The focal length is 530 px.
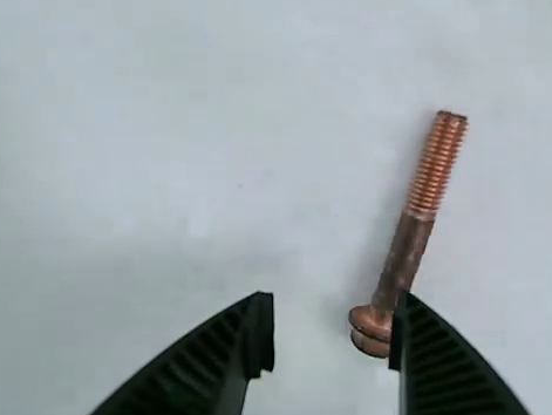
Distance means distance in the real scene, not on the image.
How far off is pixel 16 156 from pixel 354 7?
11.4cm

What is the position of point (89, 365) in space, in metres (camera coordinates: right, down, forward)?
(-0.068, 0.058, 0.196)

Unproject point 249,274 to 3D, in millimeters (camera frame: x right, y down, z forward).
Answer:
(-9, 22, 175)

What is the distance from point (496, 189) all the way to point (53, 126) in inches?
5.36

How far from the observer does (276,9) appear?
0.489 ft

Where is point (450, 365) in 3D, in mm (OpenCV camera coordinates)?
(35, 31, 102)

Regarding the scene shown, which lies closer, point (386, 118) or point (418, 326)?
point (418, 326)

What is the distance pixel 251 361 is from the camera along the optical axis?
121 millimetres

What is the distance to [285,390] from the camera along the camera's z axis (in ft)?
0.612

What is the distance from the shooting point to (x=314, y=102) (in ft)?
0.508

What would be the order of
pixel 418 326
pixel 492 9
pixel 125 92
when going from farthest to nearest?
pixel 125 92
pixel 492 9
pixel 418 326

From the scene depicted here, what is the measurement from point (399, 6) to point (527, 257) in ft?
0.273

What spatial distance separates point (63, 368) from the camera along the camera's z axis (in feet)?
0.650

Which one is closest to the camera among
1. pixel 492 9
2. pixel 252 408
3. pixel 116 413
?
pixel 116 413

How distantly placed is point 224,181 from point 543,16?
0.100m

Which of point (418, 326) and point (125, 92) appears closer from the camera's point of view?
point (418, 326)

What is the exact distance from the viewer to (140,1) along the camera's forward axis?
154 mm

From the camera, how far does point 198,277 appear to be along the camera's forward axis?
178 millimetres

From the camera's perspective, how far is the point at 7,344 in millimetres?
198

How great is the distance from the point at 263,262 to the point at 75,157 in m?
0.068

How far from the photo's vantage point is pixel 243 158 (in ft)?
0.536

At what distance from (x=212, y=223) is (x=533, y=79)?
10.3cm
